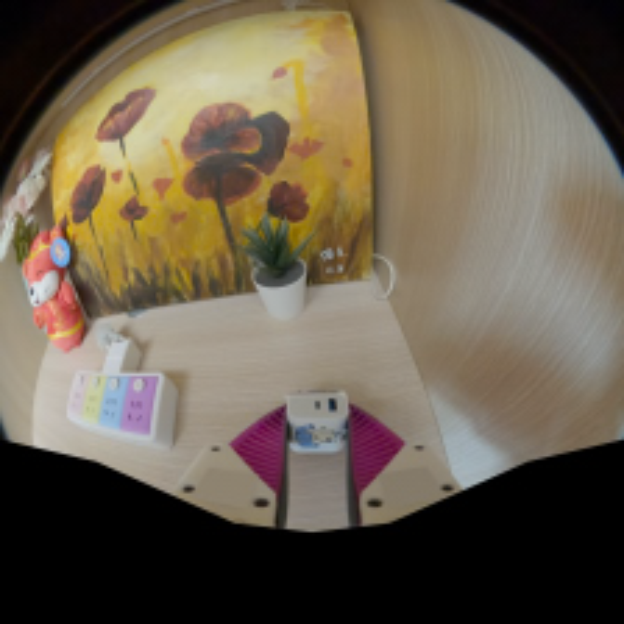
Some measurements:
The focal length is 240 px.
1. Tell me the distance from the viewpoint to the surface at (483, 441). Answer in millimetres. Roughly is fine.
114 millimetres.
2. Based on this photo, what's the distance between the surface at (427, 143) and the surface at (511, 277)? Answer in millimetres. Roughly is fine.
116 millimetres.
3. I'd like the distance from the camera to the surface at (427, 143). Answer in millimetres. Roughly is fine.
133 millimetres.
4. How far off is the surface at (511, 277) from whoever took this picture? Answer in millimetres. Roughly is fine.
92 millimetres.
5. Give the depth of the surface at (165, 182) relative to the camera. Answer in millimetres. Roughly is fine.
212 millimetres.
